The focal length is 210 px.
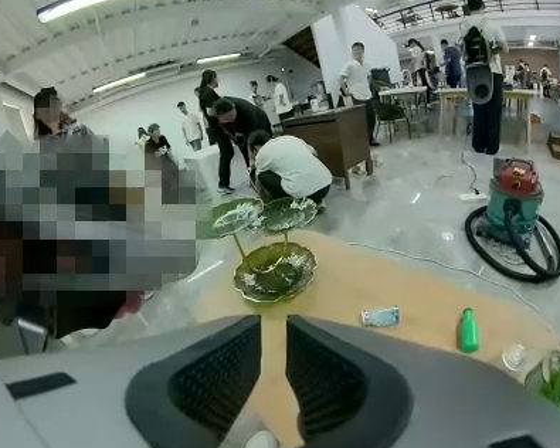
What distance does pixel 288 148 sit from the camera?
146.5cm

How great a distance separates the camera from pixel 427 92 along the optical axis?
287.3cm

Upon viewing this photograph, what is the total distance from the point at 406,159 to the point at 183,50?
4.849 meters

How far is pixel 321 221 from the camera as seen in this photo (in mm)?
1706

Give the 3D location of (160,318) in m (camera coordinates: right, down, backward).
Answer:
(-0.754, 0.612, -1.210)

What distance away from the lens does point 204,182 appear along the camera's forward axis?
9.796ft

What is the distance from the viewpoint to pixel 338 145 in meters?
1.848

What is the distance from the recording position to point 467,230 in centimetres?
111.4

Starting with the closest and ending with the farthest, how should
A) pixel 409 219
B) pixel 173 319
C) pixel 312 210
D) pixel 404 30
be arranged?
pixel 312 210 → pixel 173 319 → pixel 409 219 → pixel 404 30

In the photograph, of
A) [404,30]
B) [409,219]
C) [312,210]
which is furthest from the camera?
[404,30]

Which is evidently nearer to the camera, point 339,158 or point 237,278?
point 237,278

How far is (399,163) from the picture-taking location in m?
2.277

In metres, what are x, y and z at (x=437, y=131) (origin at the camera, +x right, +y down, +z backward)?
(2.660, -1.521, -2.965)

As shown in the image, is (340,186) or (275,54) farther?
(275,54)

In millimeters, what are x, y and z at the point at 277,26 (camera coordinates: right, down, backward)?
(-30, -4533, -3807)

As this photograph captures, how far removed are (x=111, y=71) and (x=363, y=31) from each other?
5.393 meters

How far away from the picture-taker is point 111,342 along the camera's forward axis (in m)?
1.077

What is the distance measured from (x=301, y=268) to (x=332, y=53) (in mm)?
5199

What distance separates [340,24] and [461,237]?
4482 mm

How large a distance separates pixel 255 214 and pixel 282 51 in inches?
272.40

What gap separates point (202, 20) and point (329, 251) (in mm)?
4514

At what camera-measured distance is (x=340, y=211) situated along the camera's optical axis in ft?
5.750

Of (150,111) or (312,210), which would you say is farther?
(150,111)
